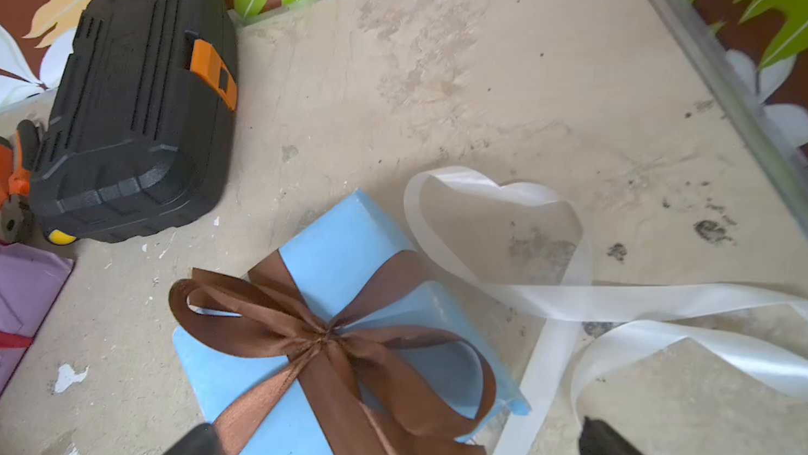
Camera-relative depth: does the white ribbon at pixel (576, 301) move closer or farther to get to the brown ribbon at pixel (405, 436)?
closer

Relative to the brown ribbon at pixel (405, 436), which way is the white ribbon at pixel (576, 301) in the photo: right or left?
right

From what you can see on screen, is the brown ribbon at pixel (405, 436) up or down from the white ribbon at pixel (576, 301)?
down

